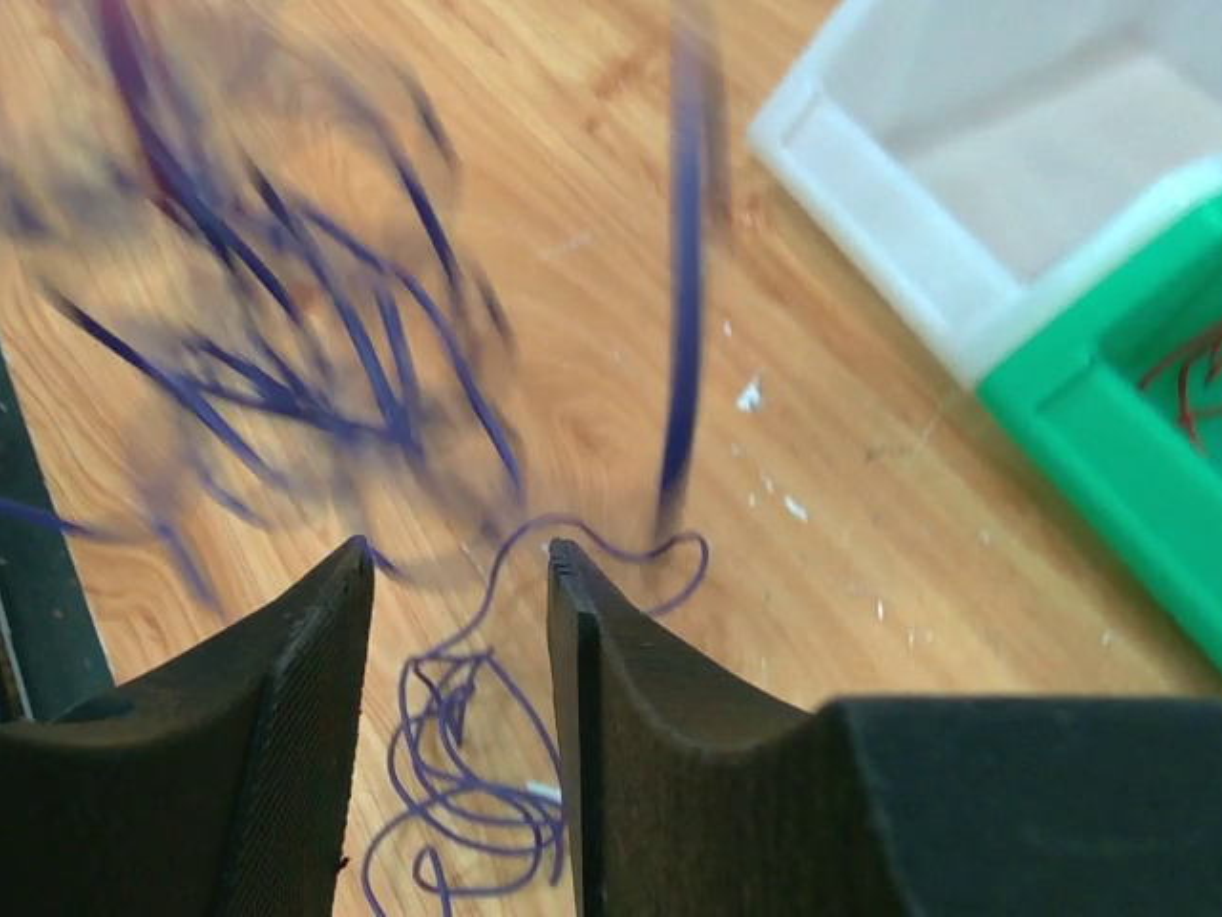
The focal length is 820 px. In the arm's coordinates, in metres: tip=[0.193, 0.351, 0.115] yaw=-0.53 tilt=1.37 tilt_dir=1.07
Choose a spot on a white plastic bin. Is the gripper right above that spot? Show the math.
White plastic bin: at (993, 134)
Where the gripper would land: (521, 695)
Error right in the picture ≈ 0.184 m
Error up in the picture ≈ 0.200 m
Picture right, in the arm's axes = (cos(yaw), sin(yaw)) = (cos(-0.53), sin(-0.53)) = (0.863, -0.506)
Picture up, in the arm's axes = (-sin(yaw), cos(yaw)) = (0.506, 0.863)
Move = error right × picture right + error up × picture up = 0.184 × (0.863, -0.506) + 0.200 × (0.506, 0.863) = (0.260, 0.079) m
Target = tip + move = (0.193, 0.351) + (0.260, 0.079) = (0.453, 0.430) m
Length of the move = √(0.260² + 0.079²) = 0.272 m
Lined up (within 0.02 m)? 0.272 ≥ 0.02, so no
